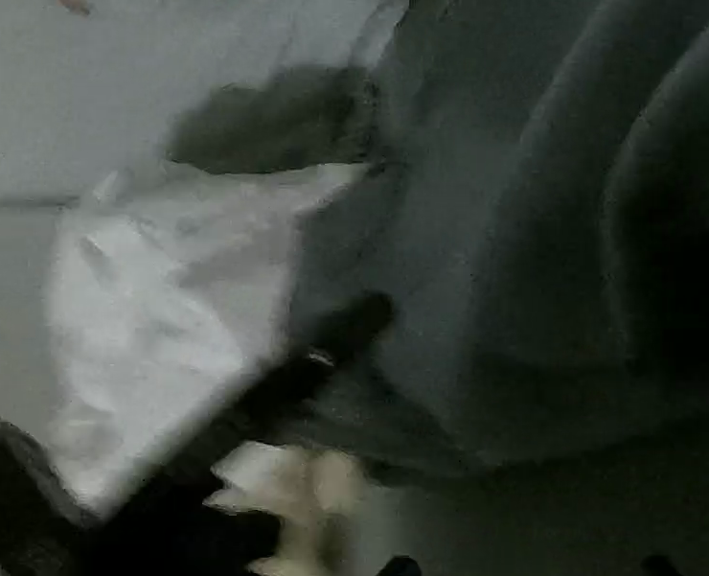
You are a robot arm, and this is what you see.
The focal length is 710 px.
In camera coordinates, pixel (150,92) has a depth of 0.646 metres.
Pixel (146,114) has a depth from the camera of 0.680 metres.
Pixel (98,71) appears at a camera distance of 0.618 metres.
A string stretched from pixel (247,568) to pixel (88,42) would measure 0.495 metres.
Pixel (339,20) lies at a distance from pixel (150,92) of about 0.211 metres.
The range from the camera to pixel (339,20) is 0.538 metres.
Comparing pixel (53,194) and pixel (88,42), the more distant object is pixel (53,194).
